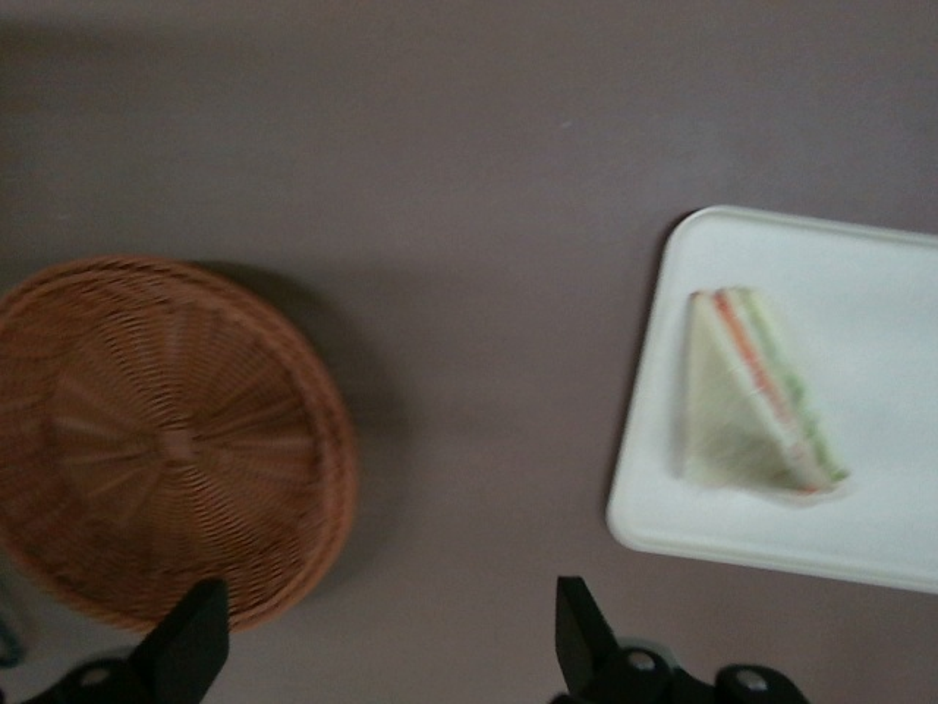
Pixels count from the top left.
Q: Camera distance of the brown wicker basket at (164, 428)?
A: 43.9 cm
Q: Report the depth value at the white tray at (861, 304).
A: 40.5 cm
